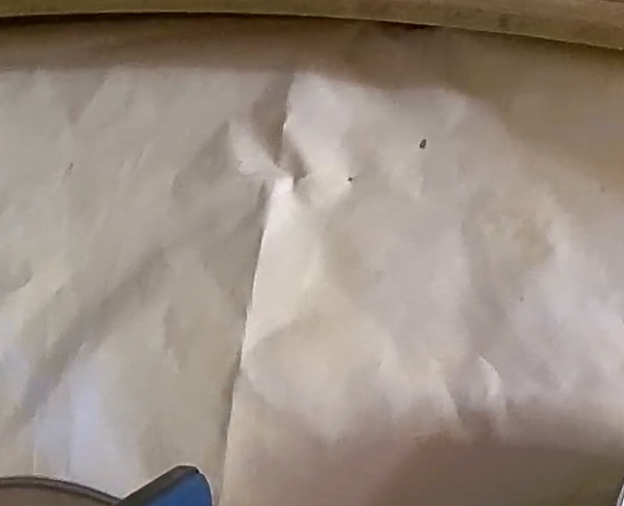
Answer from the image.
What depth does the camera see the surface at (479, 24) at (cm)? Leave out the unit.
26.8
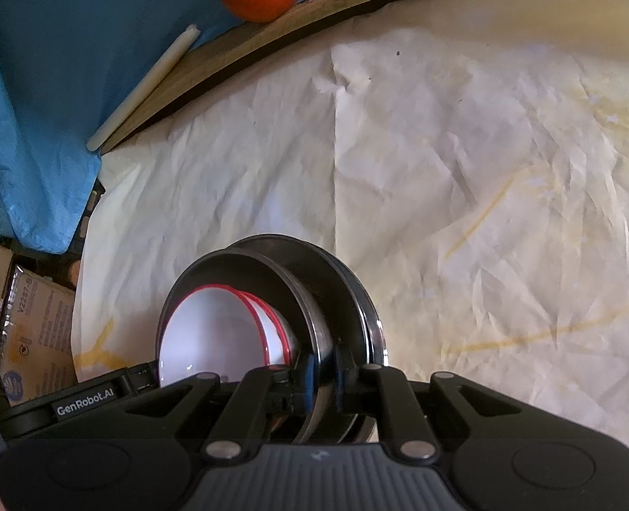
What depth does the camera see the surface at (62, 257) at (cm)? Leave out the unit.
42.1
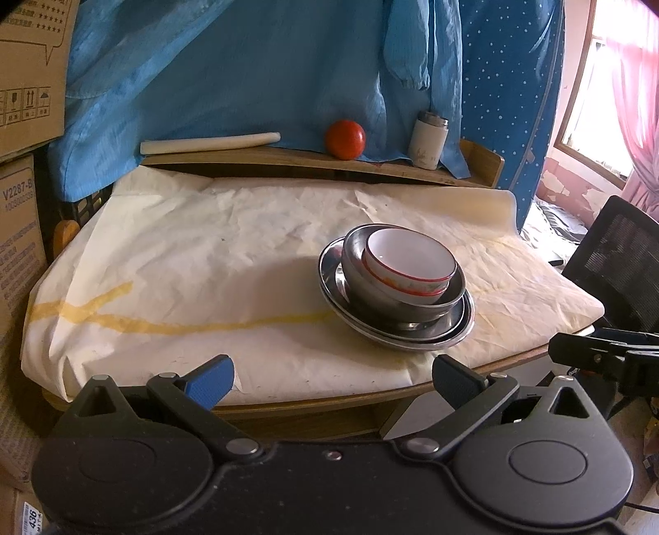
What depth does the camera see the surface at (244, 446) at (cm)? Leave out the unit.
5.8
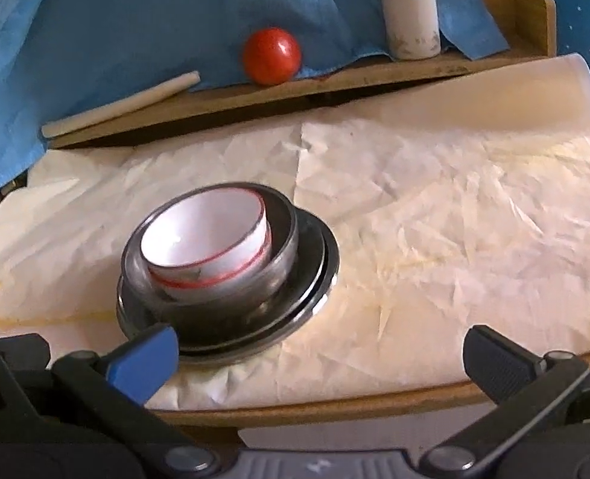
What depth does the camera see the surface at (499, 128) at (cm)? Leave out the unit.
46.8
